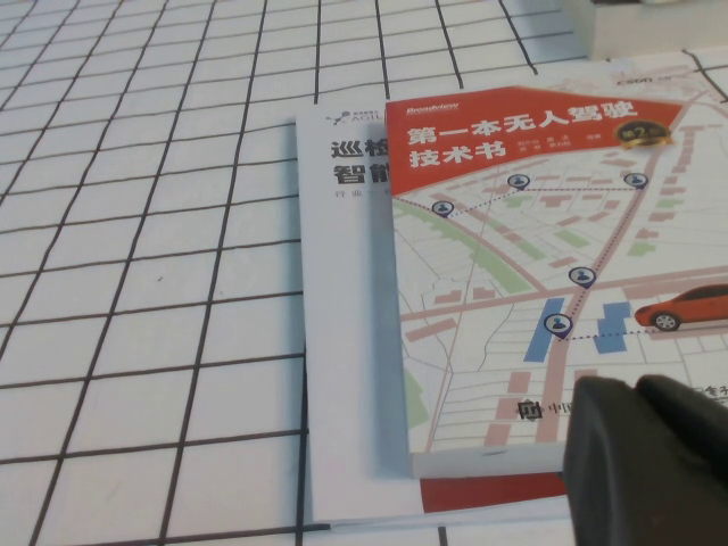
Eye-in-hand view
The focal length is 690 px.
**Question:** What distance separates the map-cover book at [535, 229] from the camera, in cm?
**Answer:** 32.7 centimeters

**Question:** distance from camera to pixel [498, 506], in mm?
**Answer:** 243 millimeters

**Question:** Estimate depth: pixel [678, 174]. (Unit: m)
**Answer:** 0.343 meters

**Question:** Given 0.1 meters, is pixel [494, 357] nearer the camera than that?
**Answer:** Nope

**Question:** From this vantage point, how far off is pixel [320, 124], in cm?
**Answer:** 44.7 centimeters

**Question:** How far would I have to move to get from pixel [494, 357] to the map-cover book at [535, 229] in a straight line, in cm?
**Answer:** 8.4 centimeters

